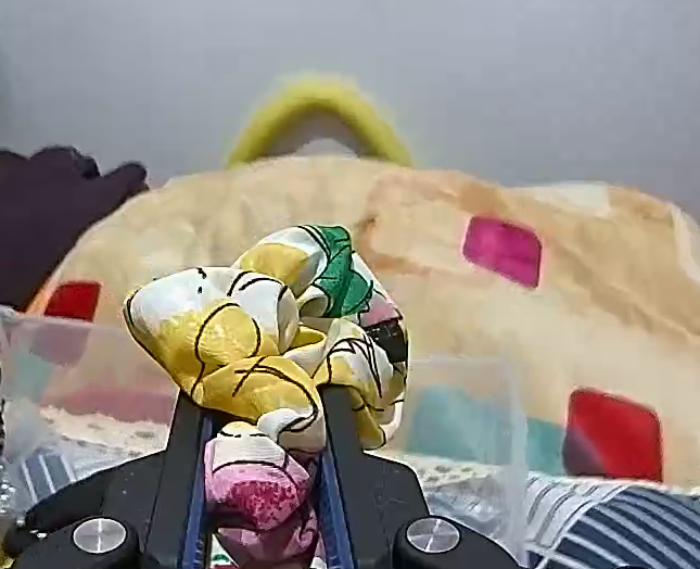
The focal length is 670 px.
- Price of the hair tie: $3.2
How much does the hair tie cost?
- The hair tie costs $3.2.
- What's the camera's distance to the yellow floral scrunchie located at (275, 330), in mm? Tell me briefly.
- Approximately 115 millimetres.
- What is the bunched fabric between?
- It is between the two jaws of the gripper.
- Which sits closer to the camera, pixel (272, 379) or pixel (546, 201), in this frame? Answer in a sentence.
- It's pixel (272, 379).
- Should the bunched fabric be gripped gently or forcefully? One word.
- Gently
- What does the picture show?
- A black gripper holds a colorful piece of bunched fabric in front of a clear plastic container and patterned bedding.
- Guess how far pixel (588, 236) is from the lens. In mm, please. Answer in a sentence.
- It's 716 millimetres away.
